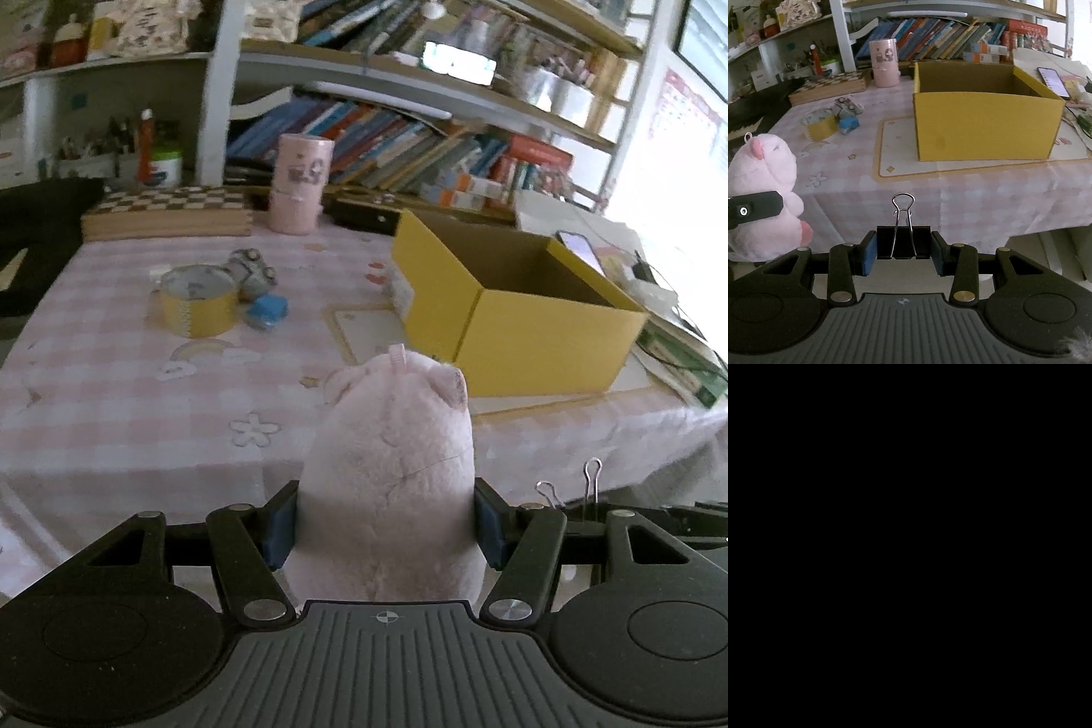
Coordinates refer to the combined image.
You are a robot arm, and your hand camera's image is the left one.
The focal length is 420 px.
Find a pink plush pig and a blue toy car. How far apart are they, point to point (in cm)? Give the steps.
Pink plush pig: pixel (388, 476), depth ≈ 11.7 cm
Blue toy car: pixel (268, 311), depth ≈ 41.0 cm
Gap across the image ≈ 16.0 cm
Depth gap = 41.0 − 11.7 = 29.3 cm
Total distance = √(gap across the image² + depth gap²) = √(16.0² + 29.3²) = 33.4 cm
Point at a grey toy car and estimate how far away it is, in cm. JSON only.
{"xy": [251, 272], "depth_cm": 43.3}
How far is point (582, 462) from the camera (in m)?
0.477
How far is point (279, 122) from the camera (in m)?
0.694
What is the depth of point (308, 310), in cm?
47.3
